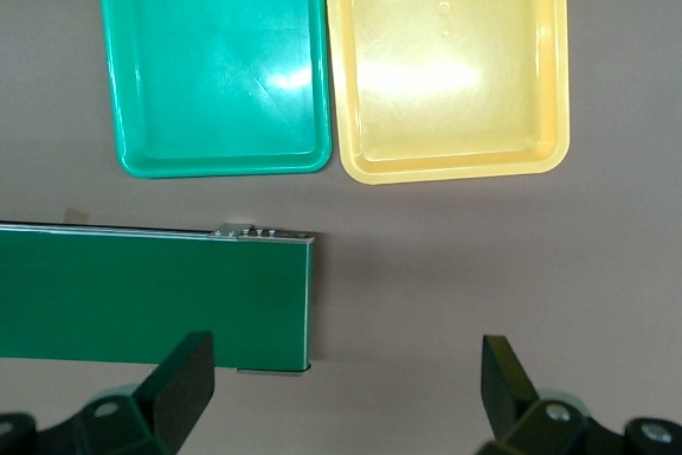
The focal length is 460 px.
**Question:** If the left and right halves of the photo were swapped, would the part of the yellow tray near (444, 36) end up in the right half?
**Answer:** no

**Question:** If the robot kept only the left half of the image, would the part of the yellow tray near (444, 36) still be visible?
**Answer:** no

